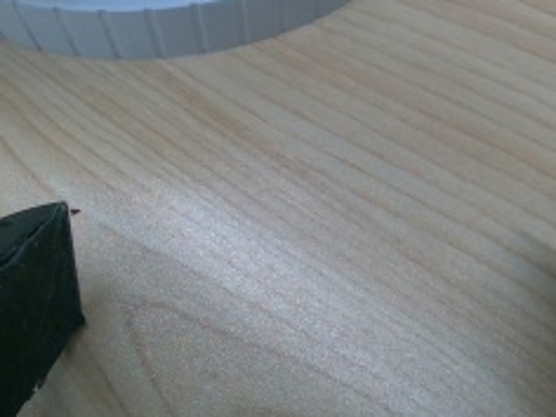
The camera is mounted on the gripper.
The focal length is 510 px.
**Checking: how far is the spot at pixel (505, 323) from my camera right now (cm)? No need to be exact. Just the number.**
10

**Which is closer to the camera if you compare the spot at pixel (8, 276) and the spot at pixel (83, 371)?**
spot at pixel (8, 276)

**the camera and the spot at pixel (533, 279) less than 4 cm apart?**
Nope

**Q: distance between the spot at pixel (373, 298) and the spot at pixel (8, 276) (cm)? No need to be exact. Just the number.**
6

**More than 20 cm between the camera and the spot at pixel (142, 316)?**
Nope

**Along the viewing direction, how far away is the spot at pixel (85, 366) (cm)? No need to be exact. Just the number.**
9

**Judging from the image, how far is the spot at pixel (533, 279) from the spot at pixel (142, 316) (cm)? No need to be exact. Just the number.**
8

